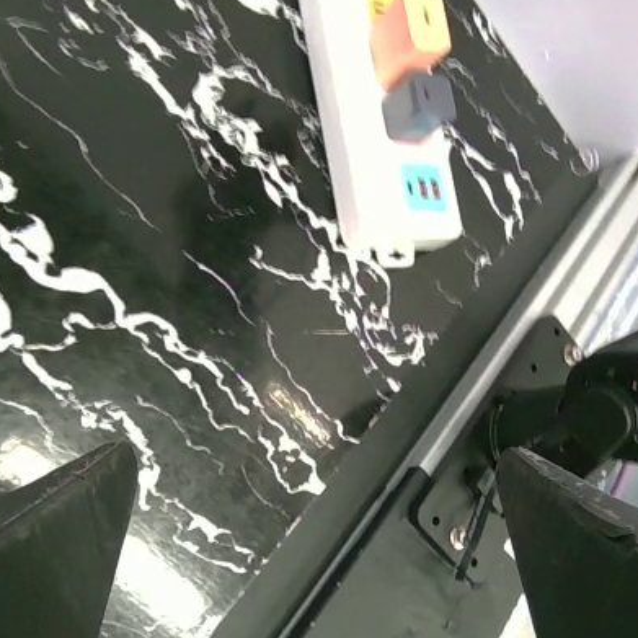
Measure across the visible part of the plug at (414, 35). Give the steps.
True size: about 4.7 cm
Edge pixels: (371, 45), (448, 28)
Size in pixels = sqrt((448 - 371)^2 + (45 - 28)^2) = 79 px
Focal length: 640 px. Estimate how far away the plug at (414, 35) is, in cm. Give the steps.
Depth = focal length * true size / size in pixels = 640 * 4.7 / 79 = 38.1 cm
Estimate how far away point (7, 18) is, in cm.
31.8
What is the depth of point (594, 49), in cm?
52.8
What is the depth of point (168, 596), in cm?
31.8
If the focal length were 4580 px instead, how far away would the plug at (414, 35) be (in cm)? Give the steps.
Depth = focal length * true size / size in pixels = 4580 * 4.7 / 79 = 272.5 cm
